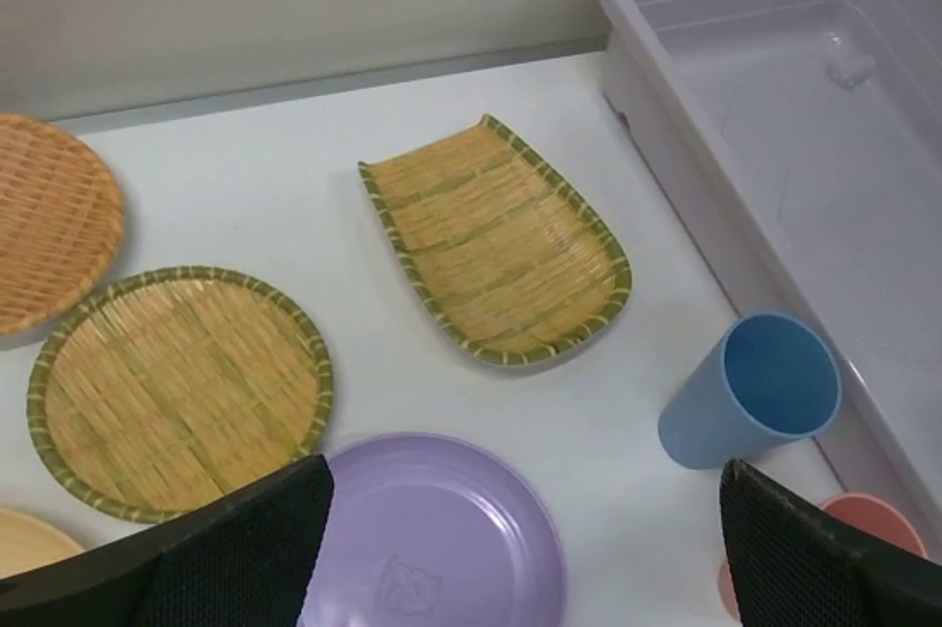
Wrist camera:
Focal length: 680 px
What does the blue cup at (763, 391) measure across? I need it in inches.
Approx. 3.2 in.

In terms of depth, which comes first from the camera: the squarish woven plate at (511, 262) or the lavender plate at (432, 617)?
The lavender plate.

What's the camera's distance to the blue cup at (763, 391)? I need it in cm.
Approx. 49.7 cm.

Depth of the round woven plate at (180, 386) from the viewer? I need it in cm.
Approx. 44.2 cm.

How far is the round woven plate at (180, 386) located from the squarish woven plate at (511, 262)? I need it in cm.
Approx. 25.7 cm.

